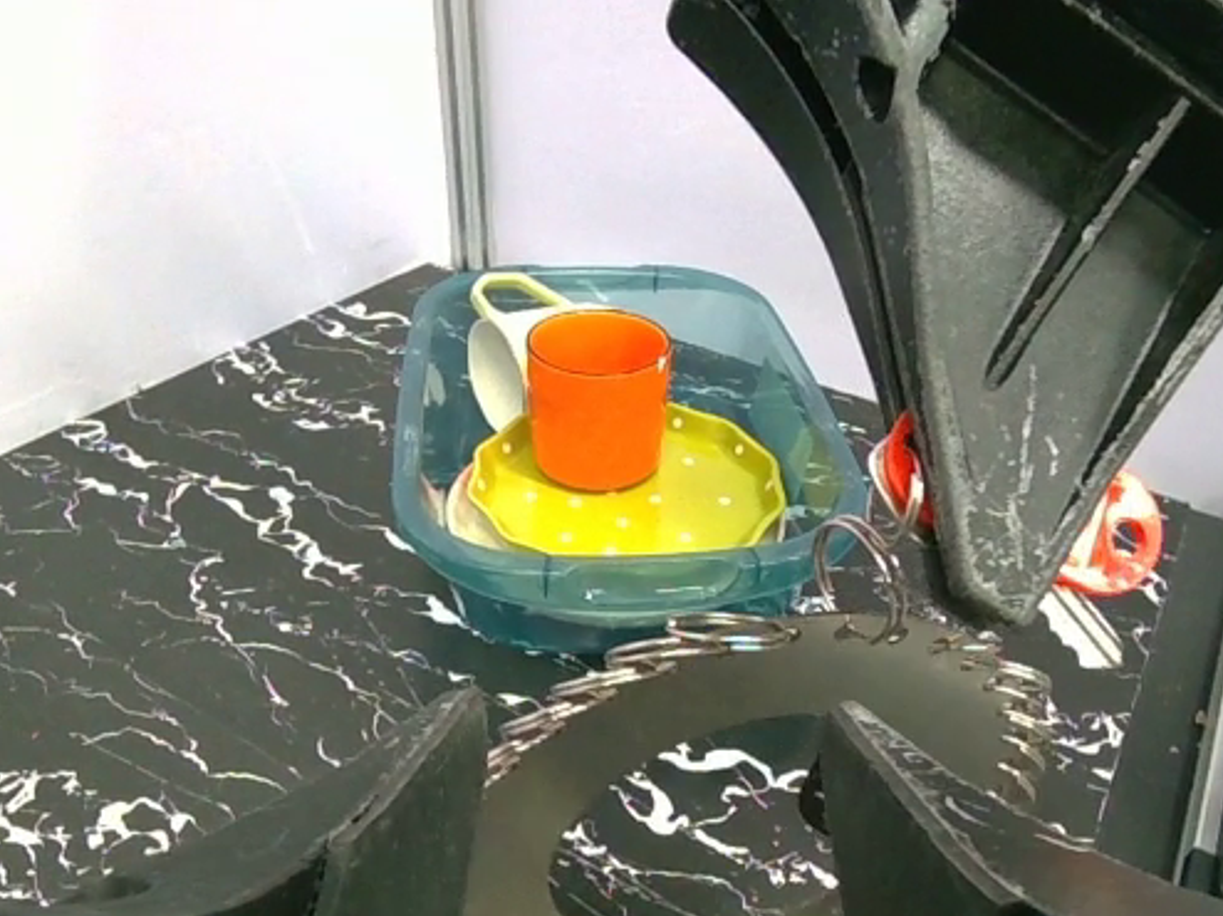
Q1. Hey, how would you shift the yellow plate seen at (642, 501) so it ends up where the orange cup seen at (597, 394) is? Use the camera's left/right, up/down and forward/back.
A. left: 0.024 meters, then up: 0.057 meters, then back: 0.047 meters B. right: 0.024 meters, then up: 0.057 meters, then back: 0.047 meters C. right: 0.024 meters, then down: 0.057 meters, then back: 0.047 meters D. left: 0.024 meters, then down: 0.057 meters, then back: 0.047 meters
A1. A.

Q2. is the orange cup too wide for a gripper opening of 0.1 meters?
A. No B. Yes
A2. A.

